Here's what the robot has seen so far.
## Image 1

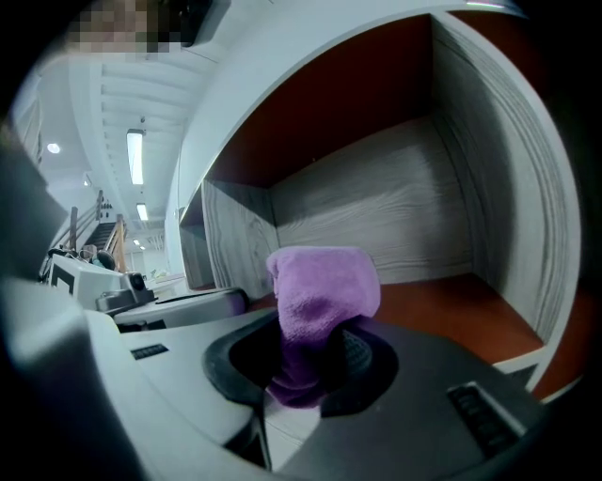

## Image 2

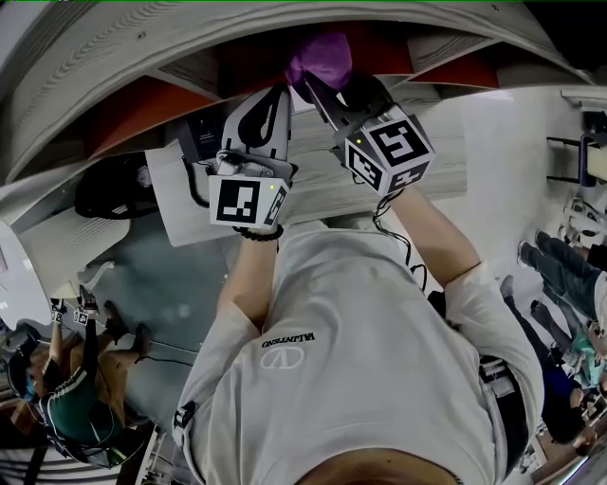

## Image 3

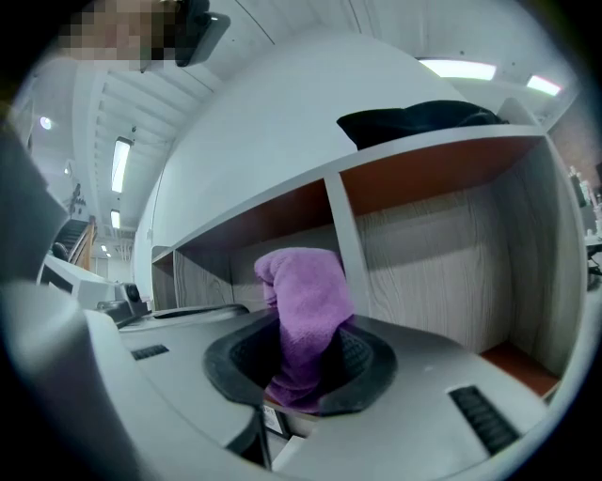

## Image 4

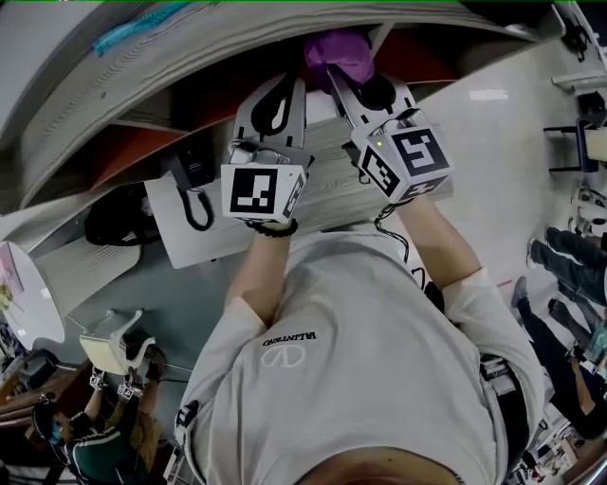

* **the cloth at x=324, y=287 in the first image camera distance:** 78 millimetres
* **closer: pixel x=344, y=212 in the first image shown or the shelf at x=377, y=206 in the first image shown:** The shelf at x=377, y=206 in the first image shown
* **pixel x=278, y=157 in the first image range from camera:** 182 millimetres
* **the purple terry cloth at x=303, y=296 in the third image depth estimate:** 77 millimetres
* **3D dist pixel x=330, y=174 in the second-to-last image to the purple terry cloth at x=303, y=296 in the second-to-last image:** 83 millimetres
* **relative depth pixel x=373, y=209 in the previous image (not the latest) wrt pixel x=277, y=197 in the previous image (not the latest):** 65 millimetres
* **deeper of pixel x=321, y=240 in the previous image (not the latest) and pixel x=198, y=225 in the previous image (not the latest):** Pixel x=198, y=225 in the previous image (not the latest)
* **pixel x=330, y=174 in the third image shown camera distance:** 94 millimetres
